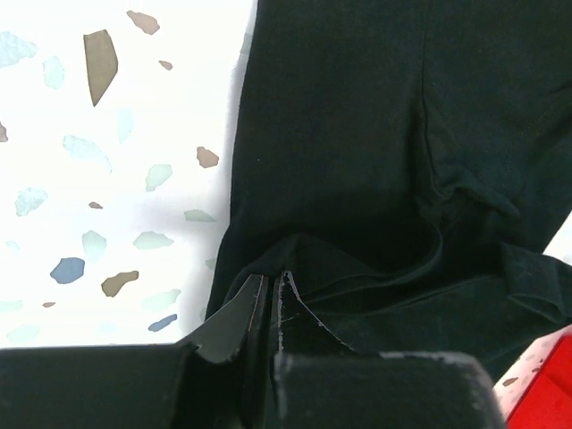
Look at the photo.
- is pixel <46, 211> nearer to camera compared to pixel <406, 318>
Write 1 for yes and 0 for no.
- 1
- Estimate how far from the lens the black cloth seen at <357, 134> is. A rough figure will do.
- About 0.17 m from the camera.
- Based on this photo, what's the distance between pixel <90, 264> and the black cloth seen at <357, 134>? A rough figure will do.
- I get 0.14 m.
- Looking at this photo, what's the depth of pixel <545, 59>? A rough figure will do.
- Approximately 0.18 m.
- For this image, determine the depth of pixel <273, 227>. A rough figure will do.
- Its depth is about 0.17 m.
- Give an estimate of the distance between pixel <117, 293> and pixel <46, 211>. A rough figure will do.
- It's about 0.05 m.
